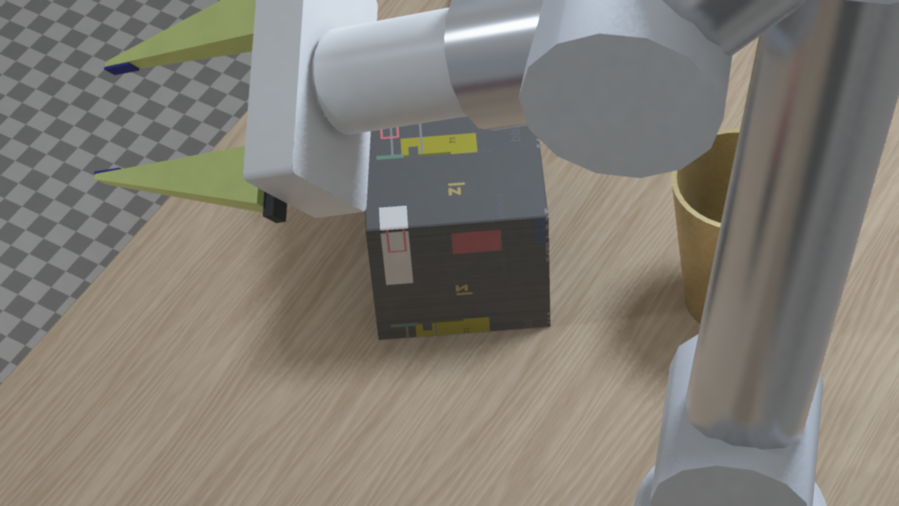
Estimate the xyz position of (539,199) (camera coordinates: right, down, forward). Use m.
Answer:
(0.051, -0.030, 1.180)

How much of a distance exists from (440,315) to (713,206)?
6.76 inches

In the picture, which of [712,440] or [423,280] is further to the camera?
[423,280]

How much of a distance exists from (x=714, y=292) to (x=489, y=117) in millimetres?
166

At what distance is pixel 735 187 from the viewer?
906mm

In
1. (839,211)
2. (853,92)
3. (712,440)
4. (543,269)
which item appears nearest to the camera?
(853,92)

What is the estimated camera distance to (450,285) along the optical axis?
121.2 centimetres

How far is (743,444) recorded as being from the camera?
3.331 feet

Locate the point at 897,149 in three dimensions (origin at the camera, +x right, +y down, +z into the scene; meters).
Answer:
(0.282, -0.065, 1.326)

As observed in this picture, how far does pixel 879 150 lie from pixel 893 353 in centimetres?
37.8

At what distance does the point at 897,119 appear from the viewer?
1342mm

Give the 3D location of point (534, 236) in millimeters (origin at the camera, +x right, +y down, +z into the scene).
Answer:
(48, -9, 1183)

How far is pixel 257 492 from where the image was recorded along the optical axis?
1.182 meters

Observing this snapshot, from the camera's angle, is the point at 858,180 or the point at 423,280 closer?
the point at 858,180

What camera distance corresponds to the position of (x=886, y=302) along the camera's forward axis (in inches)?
49.11

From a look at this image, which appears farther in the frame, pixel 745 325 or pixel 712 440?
pixel 712 440

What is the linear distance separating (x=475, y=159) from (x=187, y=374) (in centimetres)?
21.3

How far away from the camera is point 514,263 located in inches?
47.27

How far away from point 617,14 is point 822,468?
46.1 centimetres

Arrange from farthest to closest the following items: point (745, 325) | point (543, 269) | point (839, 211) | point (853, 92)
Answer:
point (543, 269) > point (745, 325) > point (839, 211) > point (853, 92)

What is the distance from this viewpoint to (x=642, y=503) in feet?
3.685

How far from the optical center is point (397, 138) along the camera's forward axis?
3.986ft

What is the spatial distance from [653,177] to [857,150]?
1.533ft
